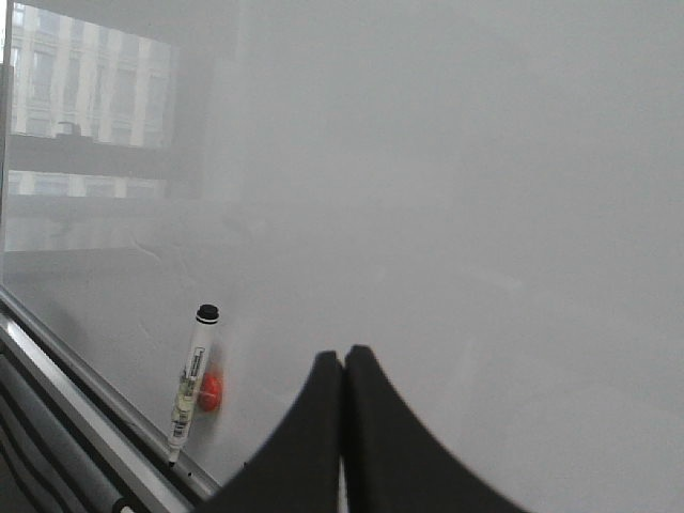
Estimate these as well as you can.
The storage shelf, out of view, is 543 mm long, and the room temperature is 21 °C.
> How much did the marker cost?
Can't tell from the photo.
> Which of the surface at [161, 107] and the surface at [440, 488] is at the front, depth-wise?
surface at [440, 488]
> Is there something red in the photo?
Yes, there is.
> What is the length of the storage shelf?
The storage shelf is 543 mm long.
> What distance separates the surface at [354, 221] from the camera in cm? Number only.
30.2
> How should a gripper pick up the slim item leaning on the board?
Gently, around the middle of its barrel.
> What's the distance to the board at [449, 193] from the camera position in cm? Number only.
25.9
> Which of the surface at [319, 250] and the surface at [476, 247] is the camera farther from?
surface at [319, 250]
